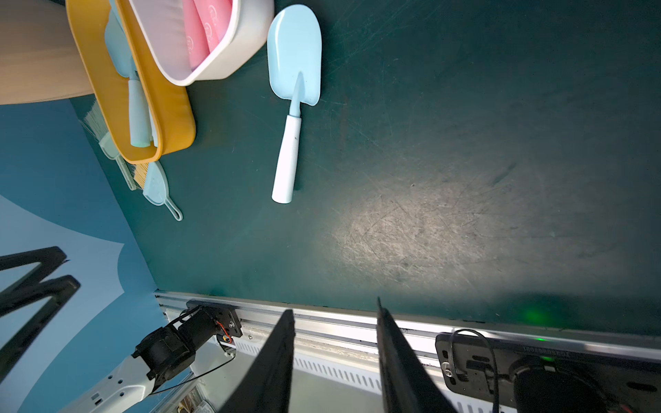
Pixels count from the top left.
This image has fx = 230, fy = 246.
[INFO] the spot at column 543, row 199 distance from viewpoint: 18.8cm
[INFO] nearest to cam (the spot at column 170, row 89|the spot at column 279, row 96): The spot at column 279, row 96
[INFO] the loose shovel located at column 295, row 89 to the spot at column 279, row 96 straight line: 2.5cm
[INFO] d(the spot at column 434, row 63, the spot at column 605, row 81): 11.0cm
